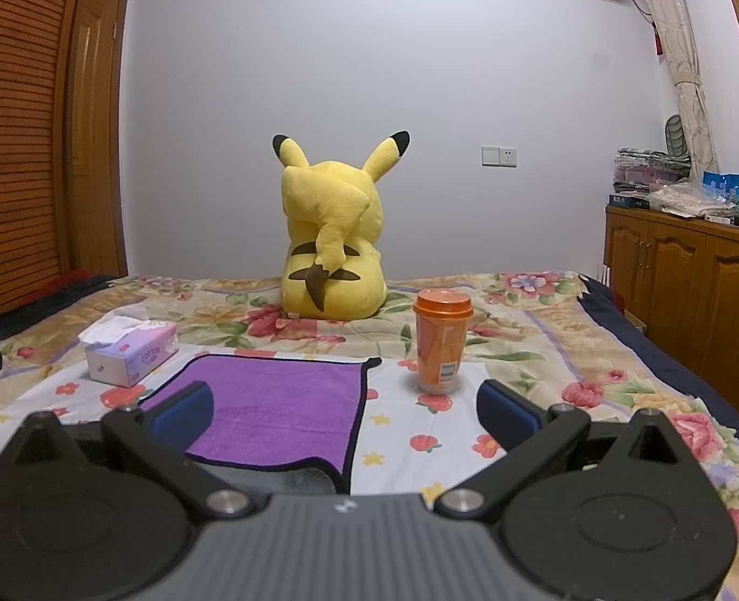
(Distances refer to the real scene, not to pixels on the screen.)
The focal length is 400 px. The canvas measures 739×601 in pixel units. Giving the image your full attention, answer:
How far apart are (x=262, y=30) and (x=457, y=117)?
1.05 metres

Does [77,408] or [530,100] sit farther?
[530,100]

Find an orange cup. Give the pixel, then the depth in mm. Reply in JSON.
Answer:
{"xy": [441, 349], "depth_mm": 522}

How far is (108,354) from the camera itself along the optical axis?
0.50 m

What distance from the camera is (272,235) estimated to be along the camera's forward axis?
1.88 metres

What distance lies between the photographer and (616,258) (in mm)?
1668

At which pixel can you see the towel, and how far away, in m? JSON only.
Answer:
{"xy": [281, 411], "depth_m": 0.486}

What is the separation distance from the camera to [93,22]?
4.304ft

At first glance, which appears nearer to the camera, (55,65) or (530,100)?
(55,65)

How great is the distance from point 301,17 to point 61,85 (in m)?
1.23

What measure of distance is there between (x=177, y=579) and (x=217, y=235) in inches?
80.15

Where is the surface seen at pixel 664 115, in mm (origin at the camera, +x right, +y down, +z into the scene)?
(1598, -964, 1529)

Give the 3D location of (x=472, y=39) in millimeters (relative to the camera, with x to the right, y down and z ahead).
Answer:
(505, -1226, 1560)

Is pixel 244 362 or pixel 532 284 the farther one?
pixel 532 284

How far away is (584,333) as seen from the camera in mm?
782

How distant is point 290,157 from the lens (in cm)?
95.7

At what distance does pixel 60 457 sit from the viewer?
58 mm

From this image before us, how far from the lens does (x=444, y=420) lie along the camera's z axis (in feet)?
1.57

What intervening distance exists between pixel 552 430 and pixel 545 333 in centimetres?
78.5
